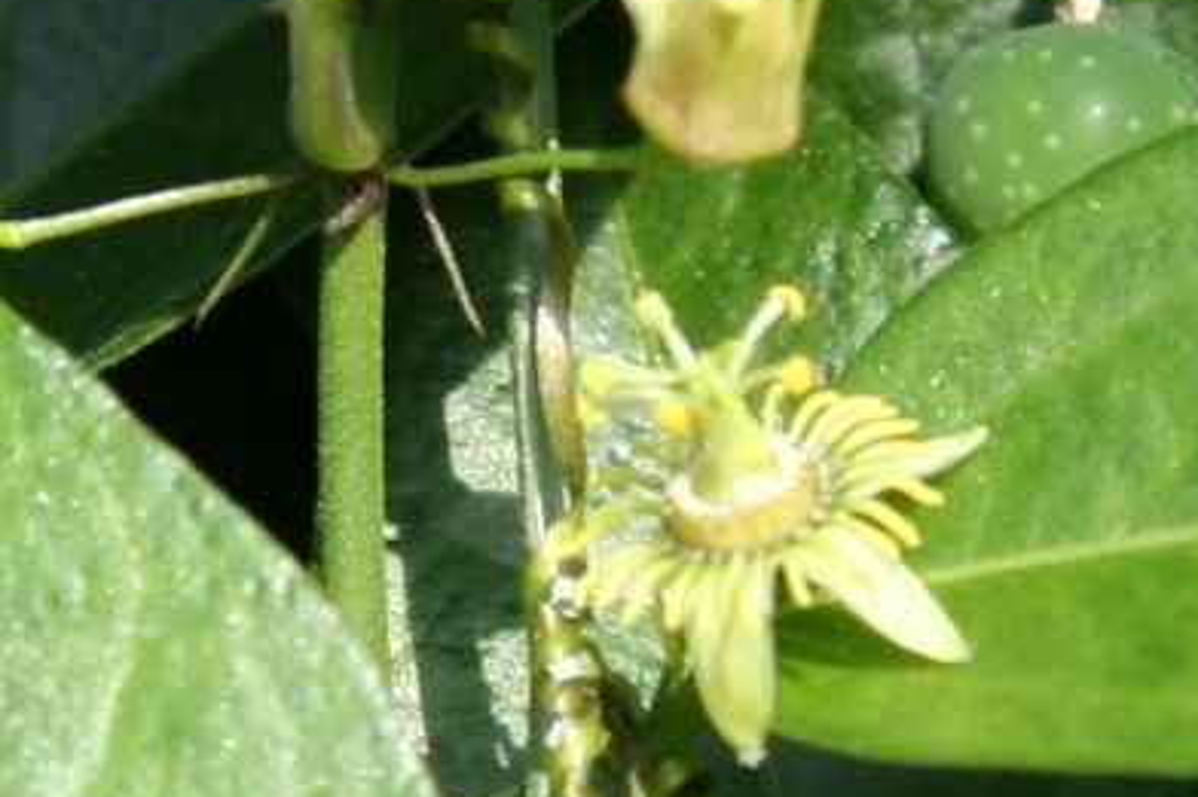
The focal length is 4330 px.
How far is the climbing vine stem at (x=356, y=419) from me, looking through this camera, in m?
0.175 m
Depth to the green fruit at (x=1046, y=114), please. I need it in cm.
18.6 cm
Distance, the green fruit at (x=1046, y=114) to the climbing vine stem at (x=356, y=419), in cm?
3.4 cm
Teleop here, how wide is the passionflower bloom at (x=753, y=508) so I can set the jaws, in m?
0.018 m
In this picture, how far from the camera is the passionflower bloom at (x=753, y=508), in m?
0.166 m
